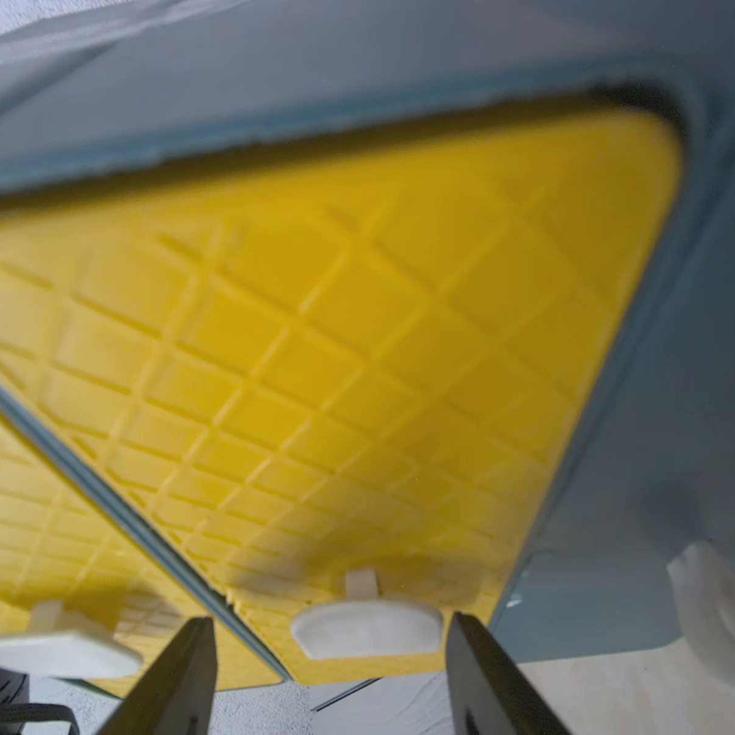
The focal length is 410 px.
Q: Measure how far the yellow drawer near (307, 332) is from the gripper's fingertips.
[a] 16 centimetres
[b] 35 centimetres
[c] 7 centimetres
A: c
